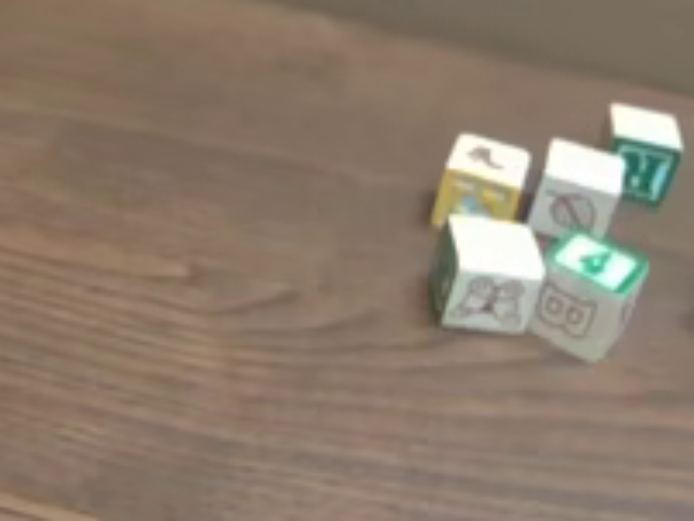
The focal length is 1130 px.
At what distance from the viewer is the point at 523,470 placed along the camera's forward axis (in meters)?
0.36

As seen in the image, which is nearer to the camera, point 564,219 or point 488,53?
point 564,219

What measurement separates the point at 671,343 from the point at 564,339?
0.05 meters

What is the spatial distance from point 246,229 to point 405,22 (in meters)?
0.24

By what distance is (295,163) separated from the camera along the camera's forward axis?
1.587 ft

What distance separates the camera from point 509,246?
0.41m

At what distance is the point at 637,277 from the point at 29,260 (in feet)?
0.70

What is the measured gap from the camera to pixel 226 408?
1.167 feet

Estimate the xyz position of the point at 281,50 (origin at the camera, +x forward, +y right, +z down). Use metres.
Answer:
(0.576, -0.034, -0.110)

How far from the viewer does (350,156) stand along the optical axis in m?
0.50

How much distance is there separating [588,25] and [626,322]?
238mm

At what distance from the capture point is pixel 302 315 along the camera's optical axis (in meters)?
0.40

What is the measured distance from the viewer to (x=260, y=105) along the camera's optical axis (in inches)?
20.54

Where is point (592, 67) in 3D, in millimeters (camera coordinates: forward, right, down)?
(634, 135, -108)

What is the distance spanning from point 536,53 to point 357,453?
0.35m

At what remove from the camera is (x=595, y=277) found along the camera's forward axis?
40.3 centimetres

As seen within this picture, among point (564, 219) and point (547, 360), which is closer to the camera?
point (547, 360)

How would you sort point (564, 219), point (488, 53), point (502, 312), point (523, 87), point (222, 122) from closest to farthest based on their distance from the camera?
1. point (502, 312)
2. point (564, 219)
3. point (222, 122)
4. point (523, 87)
5. point (488, 53)

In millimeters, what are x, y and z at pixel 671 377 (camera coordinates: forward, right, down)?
(419, 113, 40)

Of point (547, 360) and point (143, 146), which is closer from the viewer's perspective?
point (547, 360)

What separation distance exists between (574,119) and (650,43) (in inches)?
3.22

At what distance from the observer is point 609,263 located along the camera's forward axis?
0.41 m

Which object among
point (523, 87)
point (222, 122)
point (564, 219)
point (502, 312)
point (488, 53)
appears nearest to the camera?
point (502, 312)
